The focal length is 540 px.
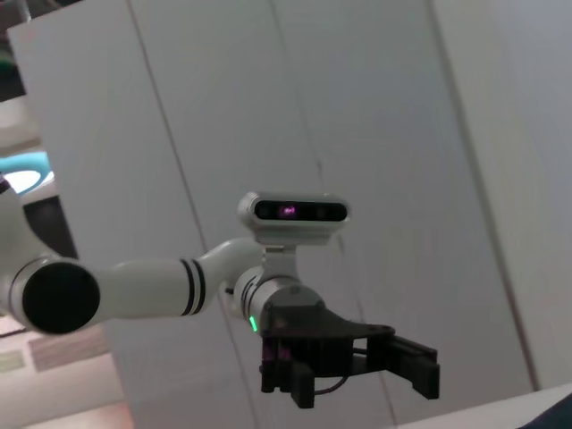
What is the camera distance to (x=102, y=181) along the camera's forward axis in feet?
3.51

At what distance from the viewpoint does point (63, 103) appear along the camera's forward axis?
3.519 feet

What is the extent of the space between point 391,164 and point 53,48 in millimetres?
701

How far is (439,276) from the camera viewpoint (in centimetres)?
103.6

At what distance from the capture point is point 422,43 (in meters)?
1.04

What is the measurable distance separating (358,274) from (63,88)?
26.90 inches

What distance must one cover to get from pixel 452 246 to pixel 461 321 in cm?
14.2

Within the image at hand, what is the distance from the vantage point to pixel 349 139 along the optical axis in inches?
41.70

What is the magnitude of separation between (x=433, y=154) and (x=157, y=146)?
21.17 inches

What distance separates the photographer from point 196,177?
1074 mm

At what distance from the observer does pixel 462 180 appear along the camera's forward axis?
3.417ft

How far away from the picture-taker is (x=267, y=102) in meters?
1.07

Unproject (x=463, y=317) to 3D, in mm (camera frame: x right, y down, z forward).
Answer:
(323, 192, 1028)

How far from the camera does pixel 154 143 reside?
107.1cm

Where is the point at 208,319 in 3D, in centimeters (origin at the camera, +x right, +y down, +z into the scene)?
(-15.9, 19.7, 103.1)

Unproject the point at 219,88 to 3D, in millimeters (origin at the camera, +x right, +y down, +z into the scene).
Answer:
(-144, -254, 1074)

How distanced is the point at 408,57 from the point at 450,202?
0.951 feet

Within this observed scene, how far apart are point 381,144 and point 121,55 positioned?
0.54m
